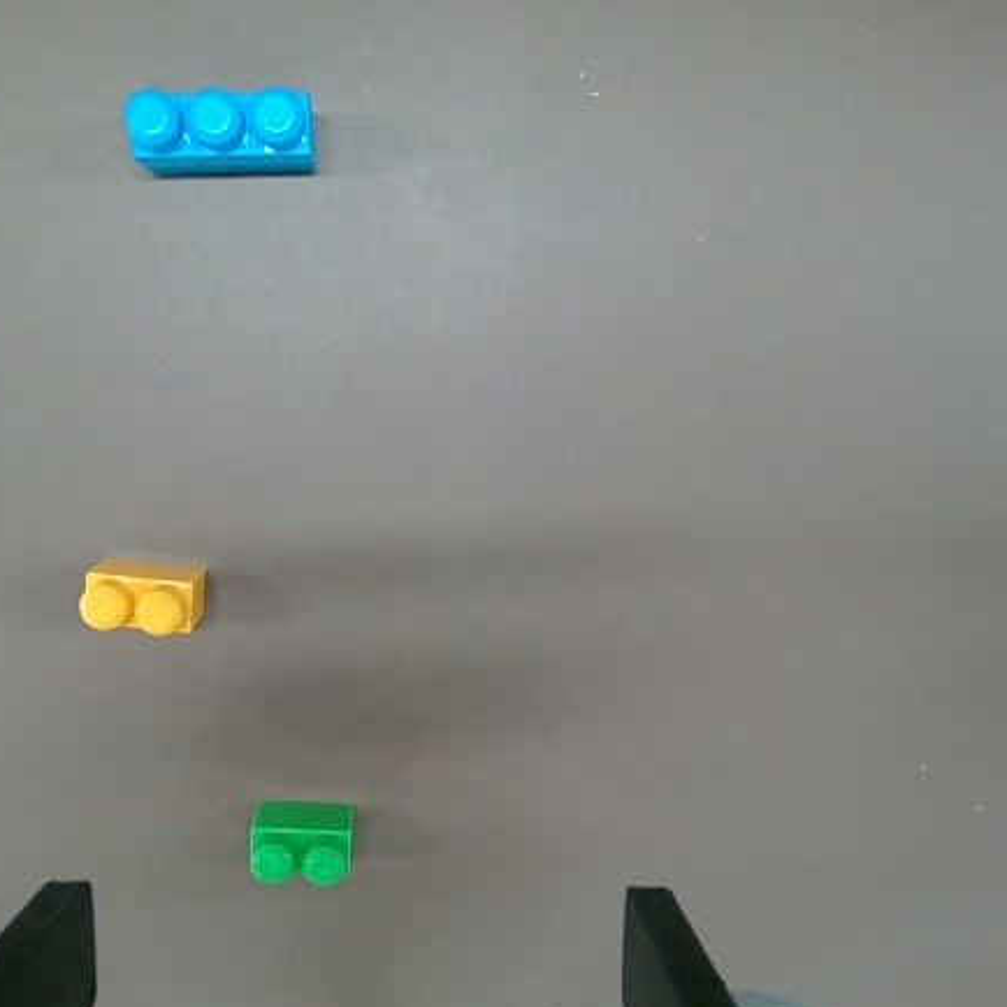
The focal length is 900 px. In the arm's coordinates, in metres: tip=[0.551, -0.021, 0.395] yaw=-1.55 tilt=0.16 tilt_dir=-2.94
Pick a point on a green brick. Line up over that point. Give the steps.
Green brick: pixel (298, 836)
Spot straight below the gripper: (384, 510)
Gap right in the picture ≈ -0.059 m
Gap up in the picture ≈ -0.197 m
Picture right, in the arm's axes = (cos(yaw), sin(yaw)) = (cos(-1.55), sin(-1.55)) = (0.021, -1.000)
Picture up, in the arm's axes = (-sin(yaw), cos(yaw)) = (1.000, 0.021)
Move = gap right · picture right + gap up · picture up = -0.059 · (0.021, -1.000) + (-0.197) · (1.000, 0.021) = (-0.198, 0.055) m
Target = tip + move = (0.551, -0.021) + (-0.198, 0.055) = (0.353, 0.034) m
Length of the move = √((-0.198)² + 0.055²) = 0.205 m
Lined up already (within 0.02 m)? 0.205 ≥ 0.02, so no
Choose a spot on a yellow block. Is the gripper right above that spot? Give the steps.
Yellow block: pixel (126, 592)
Spot straight below the gripper: (384, 510)
Gap right in the picture ≈ -0.150 m
Gap up in the picture ≈ -0.037 m
Picture right, in the arm's axes = (cos(yaw), sin(yaw)) = (cos(-1.55), sin(-1.55)) = (0.021, -1.000)
Picture up, in the arm's axes = (-sin(yaw), cos(yaw)) = (1.000, 0.021)
Move = gap right · picture right + gap up · picture up = -0.150 · (0.021, -1.000) + (-0.037) · (1.000, 0.021) = (-0.040, 0.149) m
Target = tip + move = (0.551, -0.021) + (-0.040, 0.149) = (0.511, 0.128) m
Length of the move = √((-0.040)² + 0.149²) = 0.154 m
Lined up (within 0.02 m)? 0.154 ≥ 0.02, so no
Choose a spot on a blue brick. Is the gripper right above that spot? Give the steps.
Blue brick: pixel (214, 128)
Spot straight below the gripper: (384, 510)
Gap right in the picture ≈ -0.082 m
Gap up in the picture ≈ 0.210 m
Picture right, in the arm's axes = (cos(yaw), sin(yaw)) = (cos(-1.55), sin(-1.55)) = (0.021, -1.000)
Picture up, in the arm's axes = (-sin(yaw), cos(yaw)) = (1.000, 0.021)
Move = gap right · picture right + gap up · picture up = -0.082 · (0.021, -1.000) + 0.210 · (1.000, 0.021) = (0.208, 0.086) m
Target = tip + move = (0.551, -0.021) + (0.208, 0.086) = (0.759, 0.065) m
Length of the move = √(0.208² + 0.086²) = 0.225 m
Lined up (within 0.02 m)? 0.225 ≥ 0.02, so no
